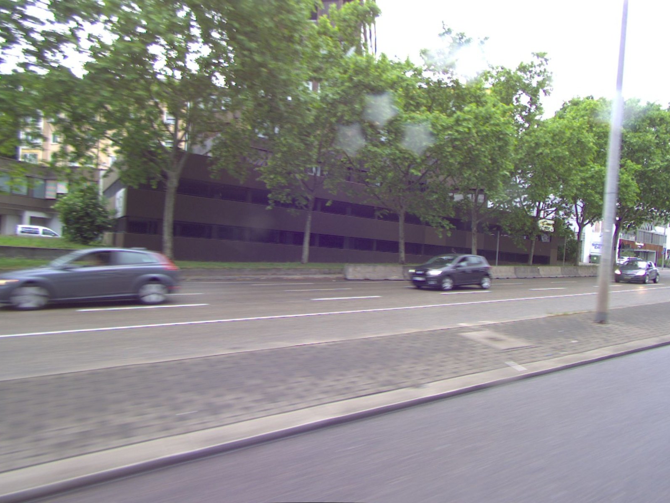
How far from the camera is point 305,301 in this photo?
37.0ft

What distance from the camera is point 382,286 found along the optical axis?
54.7 ft

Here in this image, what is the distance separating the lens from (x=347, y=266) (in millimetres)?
22468

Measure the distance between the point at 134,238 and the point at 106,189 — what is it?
37.2 ft

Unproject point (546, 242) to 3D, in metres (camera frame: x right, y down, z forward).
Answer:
(25.14, -1.03, 50.22)

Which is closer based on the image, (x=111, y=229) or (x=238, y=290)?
(x=238, y=290)

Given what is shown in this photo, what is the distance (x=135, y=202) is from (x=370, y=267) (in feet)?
47.5

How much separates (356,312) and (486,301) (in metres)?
4.93

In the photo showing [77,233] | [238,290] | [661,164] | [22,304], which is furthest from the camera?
[661,164]

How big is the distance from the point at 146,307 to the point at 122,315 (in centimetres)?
136

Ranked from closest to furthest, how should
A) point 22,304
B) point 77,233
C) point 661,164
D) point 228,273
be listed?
point 22,304 < point 228,273 < point 77,233 < point 661,164

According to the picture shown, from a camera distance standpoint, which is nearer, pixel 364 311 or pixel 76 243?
pixel 364 311

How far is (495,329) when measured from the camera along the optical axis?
719 centimetres

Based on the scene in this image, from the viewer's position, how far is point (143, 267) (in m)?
10.4

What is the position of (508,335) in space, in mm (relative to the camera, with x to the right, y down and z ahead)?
(2857, 1326, 6894)

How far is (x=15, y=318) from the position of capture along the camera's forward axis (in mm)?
7558

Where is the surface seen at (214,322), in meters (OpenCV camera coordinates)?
(-2.26, 1.28, 7.65)

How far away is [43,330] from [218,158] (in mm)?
15289

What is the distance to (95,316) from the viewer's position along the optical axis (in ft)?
26.1

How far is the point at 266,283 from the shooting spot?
16.5 metres

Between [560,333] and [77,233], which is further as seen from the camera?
[77,233]

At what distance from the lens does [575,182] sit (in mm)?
32036

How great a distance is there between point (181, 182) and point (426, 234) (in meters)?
21.8
